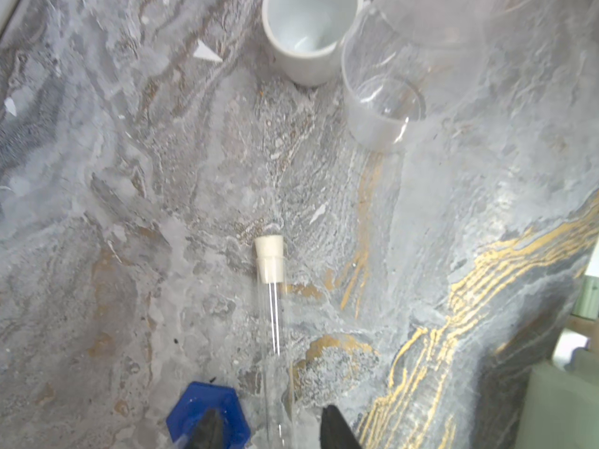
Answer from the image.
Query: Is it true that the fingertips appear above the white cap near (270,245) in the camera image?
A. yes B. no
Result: B.
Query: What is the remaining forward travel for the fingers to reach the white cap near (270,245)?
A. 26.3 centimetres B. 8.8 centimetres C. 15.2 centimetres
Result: B.
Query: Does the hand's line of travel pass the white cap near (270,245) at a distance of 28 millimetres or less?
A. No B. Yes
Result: B.
